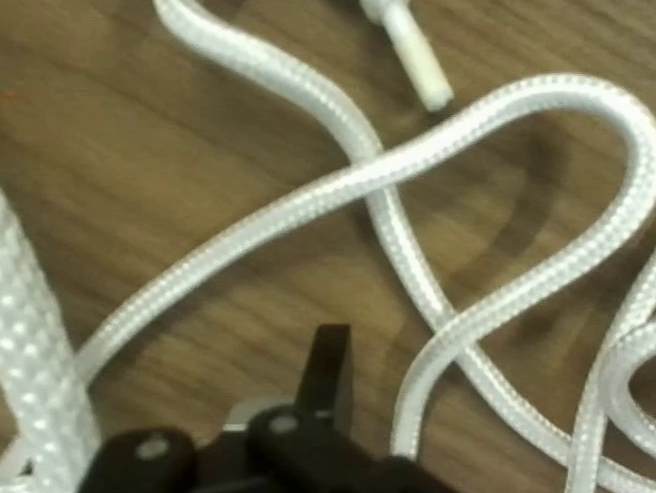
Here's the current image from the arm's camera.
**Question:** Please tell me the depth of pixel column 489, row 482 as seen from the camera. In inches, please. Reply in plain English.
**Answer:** I'd estimate 7 inches.

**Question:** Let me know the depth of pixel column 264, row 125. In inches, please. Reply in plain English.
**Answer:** I'd estimate 6 inches.

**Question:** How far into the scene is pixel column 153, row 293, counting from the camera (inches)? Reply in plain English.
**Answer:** Roughly 7 inches.

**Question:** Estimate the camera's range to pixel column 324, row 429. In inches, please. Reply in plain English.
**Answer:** Roughly 4 inches from the viewpoint.

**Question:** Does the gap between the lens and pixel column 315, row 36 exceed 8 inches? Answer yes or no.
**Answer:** no

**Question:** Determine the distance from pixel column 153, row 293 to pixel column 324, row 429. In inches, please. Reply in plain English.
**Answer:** roughly 3 inches

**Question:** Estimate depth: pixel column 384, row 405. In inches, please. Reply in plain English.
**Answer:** Its depth is about 7 inches.

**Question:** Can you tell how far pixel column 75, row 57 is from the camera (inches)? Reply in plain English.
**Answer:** Depth: 6 inches.

